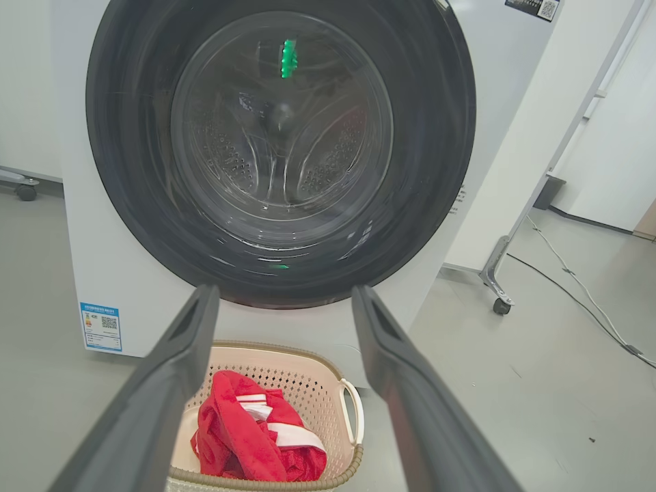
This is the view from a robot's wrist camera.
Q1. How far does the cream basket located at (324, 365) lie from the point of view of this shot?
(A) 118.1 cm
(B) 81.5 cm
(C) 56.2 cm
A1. C

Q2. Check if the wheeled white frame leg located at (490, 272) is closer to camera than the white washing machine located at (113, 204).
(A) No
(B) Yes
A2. A

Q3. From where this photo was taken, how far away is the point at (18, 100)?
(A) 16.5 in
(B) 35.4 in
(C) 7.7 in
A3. B

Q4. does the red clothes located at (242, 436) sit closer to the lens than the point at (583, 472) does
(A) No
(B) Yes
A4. B

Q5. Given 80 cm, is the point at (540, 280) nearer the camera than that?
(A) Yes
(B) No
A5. B

